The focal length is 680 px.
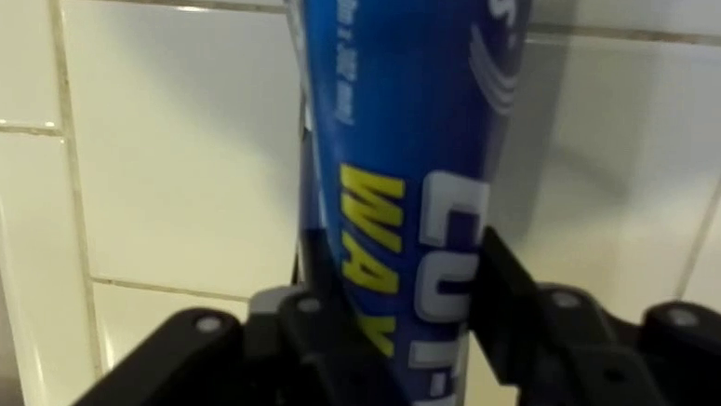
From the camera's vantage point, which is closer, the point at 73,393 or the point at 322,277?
the point at 322,277

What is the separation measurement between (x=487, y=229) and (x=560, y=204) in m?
0.073

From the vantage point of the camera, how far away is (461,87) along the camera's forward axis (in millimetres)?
124

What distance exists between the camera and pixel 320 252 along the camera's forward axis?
0.150m

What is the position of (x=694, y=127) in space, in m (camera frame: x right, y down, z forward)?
(0.099, -0.023, 0.219)

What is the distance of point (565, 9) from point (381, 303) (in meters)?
0.108

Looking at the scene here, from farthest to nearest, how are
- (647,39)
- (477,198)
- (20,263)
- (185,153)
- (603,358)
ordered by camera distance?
(20,263)
(185,153)
(647,39)
(477,198)
(603,358)

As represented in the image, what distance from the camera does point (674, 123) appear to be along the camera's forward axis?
0.717ft

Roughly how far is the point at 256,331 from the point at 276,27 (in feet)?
0.377

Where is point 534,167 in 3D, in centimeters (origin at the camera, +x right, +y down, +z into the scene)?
(5.5, -1.2, 22.7)

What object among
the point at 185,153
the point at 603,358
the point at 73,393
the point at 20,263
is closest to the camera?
the point at 603,358

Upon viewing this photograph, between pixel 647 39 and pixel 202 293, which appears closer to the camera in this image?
pixel 647 39

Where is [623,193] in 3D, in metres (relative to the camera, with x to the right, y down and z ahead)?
(0.083, -0.003, 0.230)

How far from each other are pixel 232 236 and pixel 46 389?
0.411 ft

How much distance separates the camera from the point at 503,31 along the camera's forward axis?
0.398 ft

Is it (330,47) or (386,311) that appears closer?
(330,47)

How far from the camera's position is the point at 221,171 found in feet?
0.768

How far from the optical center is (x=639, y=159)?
225 millimetres

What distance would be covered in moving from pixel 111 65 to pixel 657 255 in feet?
0.631

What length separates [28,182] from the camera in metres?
0.240

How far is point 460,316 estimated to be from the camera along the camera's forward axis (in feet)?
0.509

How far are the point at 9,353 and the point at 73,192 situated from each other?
153.2 cm

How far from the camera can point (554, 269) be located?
0.807 ft
